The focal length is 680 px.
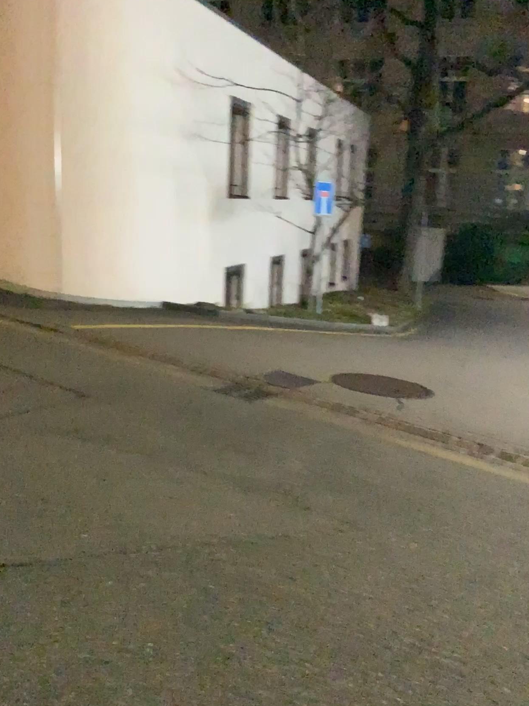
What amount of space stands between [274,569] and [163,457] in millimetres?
1418

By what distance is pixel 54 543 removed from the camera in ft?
10.3

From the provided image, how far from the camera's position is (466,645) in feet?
8.83

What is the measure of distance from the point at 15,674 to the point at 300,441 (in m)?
2.76

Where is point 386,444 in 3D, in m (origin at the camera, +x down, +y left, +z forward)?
(0.66, -0.87, 4.88)

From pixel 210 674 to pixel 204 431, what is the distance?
8.22 ft

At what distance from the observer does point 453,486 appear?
4.23 m

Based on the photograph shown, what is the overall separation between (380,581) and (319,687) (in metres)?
0.78

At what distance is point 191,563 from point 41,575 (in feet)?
2.12

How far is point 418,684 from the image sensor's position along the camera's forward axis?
2454 millimetres

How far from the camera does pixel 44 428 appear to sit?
4.59m

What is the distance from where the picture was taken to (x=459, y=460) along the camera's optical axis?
4675 mm

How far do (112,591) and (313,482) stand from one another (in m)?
1.60

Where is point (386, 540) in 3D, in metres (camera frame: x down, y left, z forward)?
(0.95, -0.62, 3.47)

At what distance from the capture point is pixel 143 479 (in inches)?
155

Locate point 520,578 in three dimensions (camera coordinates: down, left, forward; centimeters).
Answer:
(106, -120, 322)

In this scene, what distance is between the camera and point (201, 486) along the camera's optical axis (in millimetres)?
3933

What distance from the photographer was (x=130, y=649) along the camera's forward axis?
249cm
